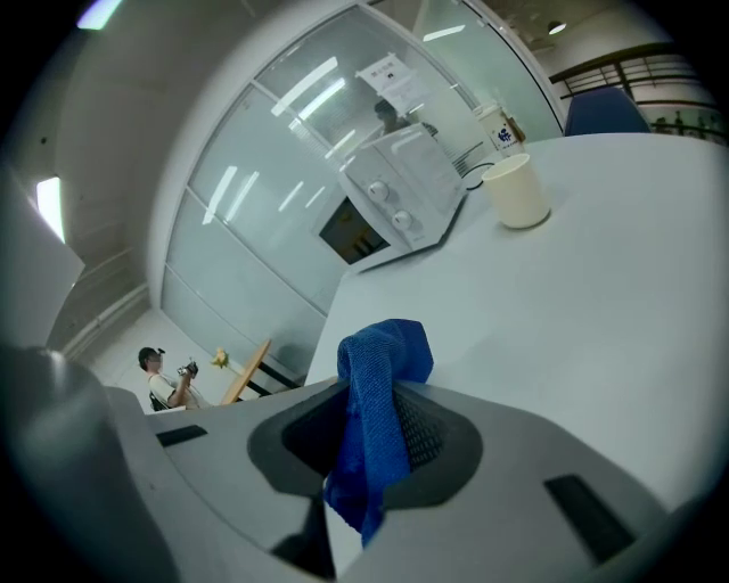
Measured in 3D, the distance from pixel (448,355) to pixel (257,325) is 210.2 cm.
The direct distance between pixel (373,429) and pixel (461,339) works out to 14.6 cm.
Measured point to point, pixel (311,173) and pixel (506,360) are 148.7 cm apart.
